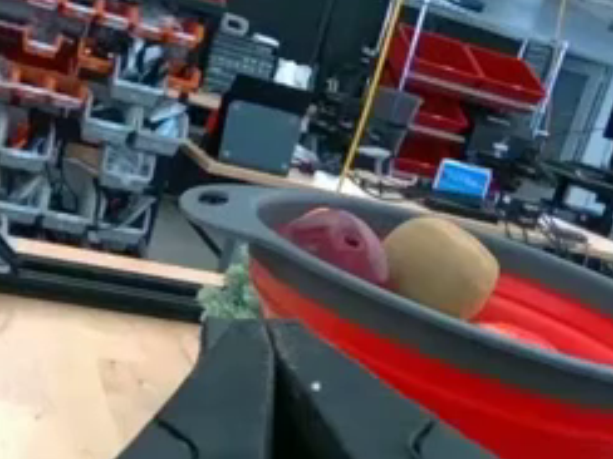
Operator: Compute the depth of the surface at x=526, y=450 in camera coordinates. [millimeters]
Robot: Maybe 274 millimeters.
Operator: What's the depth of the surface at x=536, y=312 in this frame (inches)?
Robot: 16.3 inches or so.
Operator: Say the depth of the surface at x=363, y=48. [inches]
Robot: 213.7 inches from the camera.
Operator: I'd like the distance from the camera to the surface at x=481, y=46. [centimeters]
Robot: Looks like 573.0 centimeters.
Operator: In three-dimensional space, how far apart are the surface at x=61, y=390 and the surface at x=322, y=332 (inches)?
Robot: 15.0 inches or so.
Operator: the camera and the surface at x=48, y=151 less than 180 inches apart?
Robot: Yep
